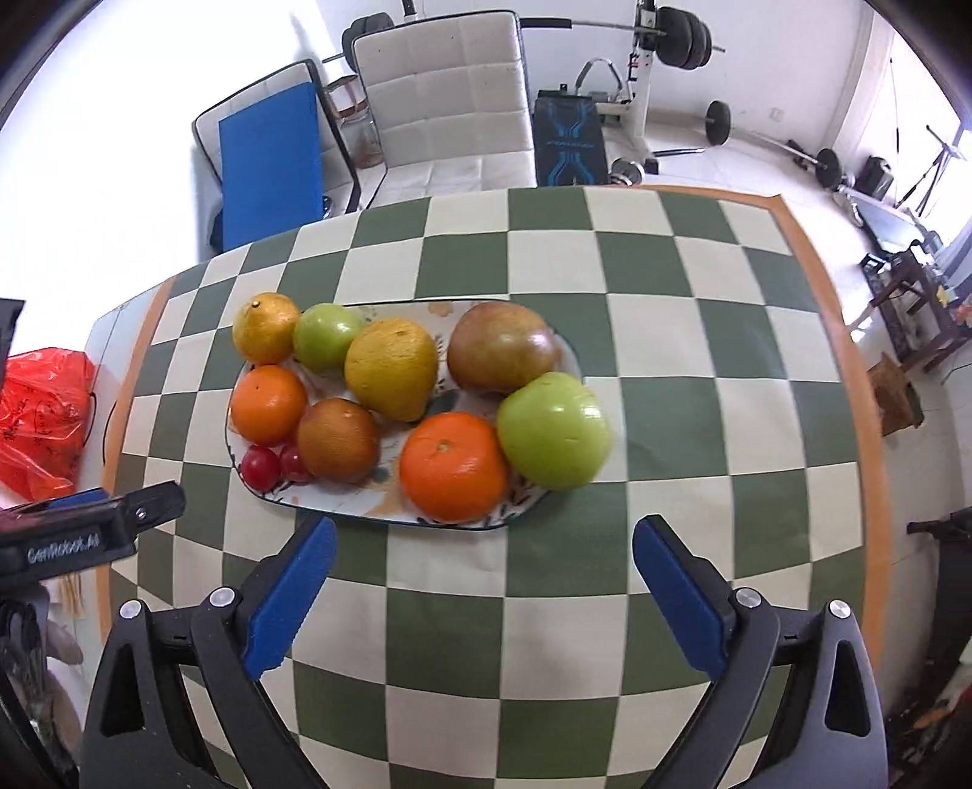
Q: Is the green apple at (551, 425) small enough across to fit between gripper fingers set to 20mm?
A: no
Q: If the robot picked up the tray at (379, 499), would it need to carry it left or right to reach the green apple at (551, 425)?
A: right
